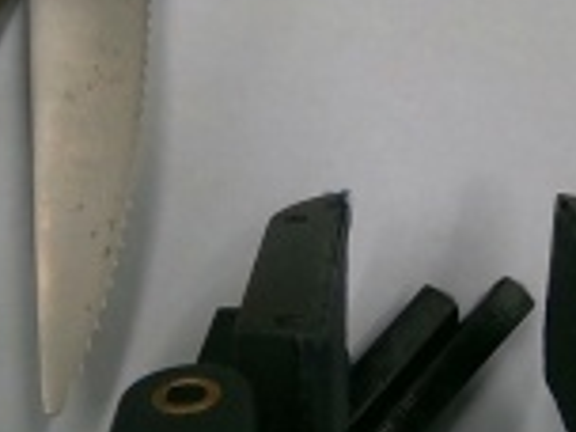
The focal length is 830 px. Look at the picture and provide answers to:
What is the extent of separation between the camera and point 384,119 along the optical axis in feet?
0.441

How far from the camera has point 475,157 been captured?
13.2cm

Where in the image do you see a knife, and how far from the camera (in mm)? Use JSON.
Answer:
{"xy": [81, 100], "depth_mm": 127}

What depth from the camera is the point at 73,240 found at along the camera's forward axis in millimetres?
118

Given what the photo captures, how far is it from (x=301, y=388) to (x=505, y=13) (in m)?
0.095

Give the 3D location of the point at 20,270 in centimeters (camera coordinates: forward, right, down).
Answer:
(12.3, -3.8, 0.8)

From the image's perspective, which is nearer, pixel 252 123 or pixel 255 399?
pixel 255 399

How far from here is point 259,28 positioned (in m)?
0.141

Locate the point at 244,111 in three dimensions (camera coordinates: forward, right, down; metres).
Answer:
(0.134, -0.007, -0.017)

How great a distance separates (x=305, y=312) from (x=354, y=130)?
0.063 meters

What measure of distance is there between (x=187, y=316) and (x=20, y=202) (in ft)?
0.101

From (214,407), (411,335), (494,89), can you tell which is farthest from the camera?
(494,89)

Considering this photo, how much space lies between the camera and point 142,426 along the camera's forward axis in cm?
6.7

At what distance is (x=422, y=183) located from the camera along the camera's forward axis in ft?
0.427

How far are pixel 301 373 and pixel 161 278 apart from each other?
0.054m

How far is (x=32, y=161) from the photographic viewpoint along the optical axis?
4.86 inches

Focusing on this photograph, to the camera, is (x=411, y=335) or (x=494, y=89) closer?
(x=411, y=335)

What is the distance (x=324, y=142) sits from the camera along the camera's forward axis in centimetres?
13.3
